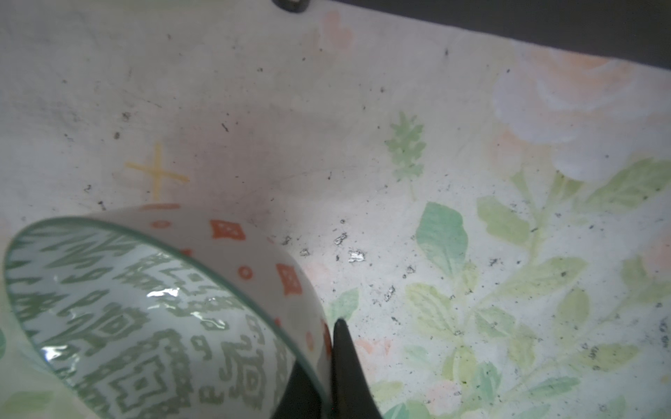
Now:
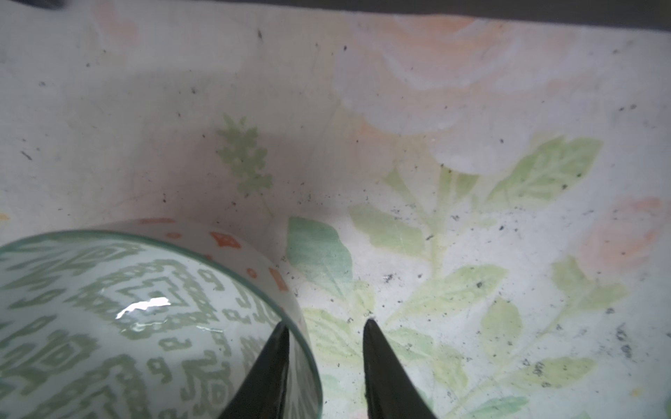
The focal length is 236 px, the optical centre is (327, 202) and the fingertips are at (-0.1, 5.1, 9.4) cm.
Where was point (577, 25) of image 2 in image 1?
out of view
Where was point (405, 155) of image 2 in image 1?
[532, 160]
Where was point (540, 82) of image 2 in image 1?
[644, 114]
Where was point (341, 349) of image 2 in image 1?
[438, 323]
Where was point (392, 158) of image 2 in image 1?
[521, 161]
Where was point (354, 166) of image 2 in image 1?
[490, 164]
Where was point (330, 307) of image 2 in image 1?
[439, 284]
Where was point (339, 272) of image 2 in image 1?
[454, 253]
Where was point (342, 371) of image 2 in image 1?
[432, 344]
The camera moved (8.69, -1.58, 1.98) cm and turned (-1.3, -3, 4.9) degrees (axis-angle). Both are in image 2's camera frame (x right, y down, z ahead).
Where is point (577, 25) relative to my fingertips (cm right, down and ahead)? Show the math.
Same point in image 1: out of view, so can't triangulate
Estimated depth ≈ 9.4 cm
Right of the camera ≈ 10.0 cm
Down from the camera ≈ -6.6 cm
From the fingertips = (right, down, depth) - fingertips = (10.0, -6.6, 9.4) - (-0.1, 5.1, 9.4) = (10.1, -11.7, 0.0) cm
Between the fingers? no
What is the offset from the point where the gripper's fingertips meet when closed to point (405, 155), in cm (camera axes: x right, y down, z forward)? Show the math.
Same point in image 1: (532, 160)
Lens distortion: small
Without the rotation = (532, 160) rotated by (1.3, 3, -4.9) degrees = (551, 133)
Parallax in x = 551 - 405 = 146 px
Pixels from centre = 551 - 327 = 224 px
Depth = (focal length · move right - pixels from centre · move ahead) / parallax = (236 · 8.69 - 224 · 1.98) / 146 = (2050.84 - 443.52) / 146 = 1607.32 / 146 = 11.0 cm
Right of the camera ≈ 3.7 cm
Down from the camera ≈ -2.0 cm
From the fingertips = (right, down, depth) - fingertips = (3.7, -2.0, 11.0) - (-0.1, 5.1, 9.4) = (3.8, -7.1, 1.6) cm
Between the fingers? no
